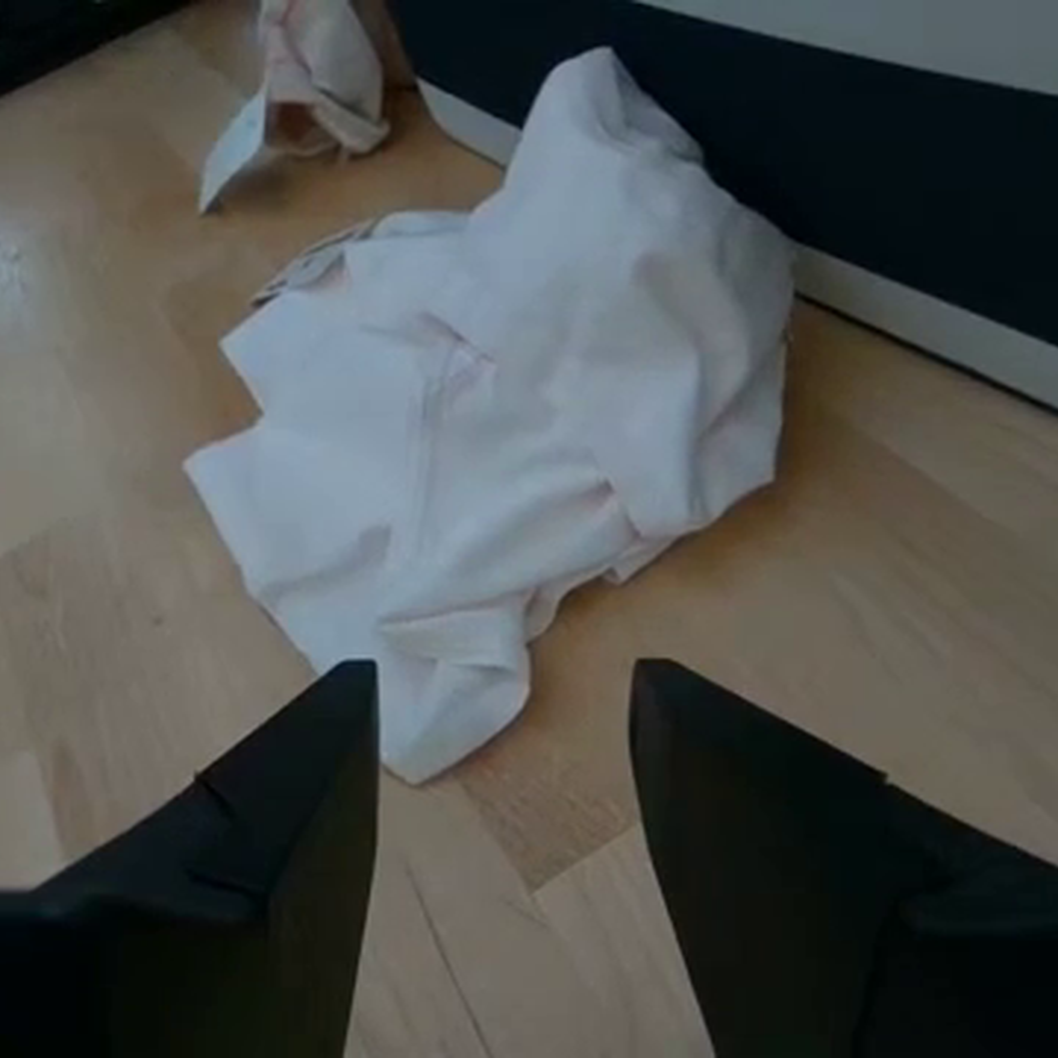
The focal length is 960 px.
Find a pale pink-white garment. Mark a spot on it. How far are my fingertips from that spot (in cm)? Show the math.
Where the fingertips would meet: at (507, 698), depth ≈ 10.9 cm
Pale pink-white garment: at (495, 442), depth ≈ 21.7 cm
Forward = object depth - fingertip depth = 21.7 - 10.9 = 10.8 cm
Right of the fingertips ≈ 0.8 cm
Down from the fingertips ≈ -4.0 cm
Straight-line distance = √(forward² + right² + down²) = √(10.8² + 0.8² + (-4.0)²) = 11.5 cm
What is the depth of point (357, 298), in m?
0.25
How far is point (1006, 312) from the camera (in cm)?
20.8
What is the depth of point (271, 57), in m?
0.37
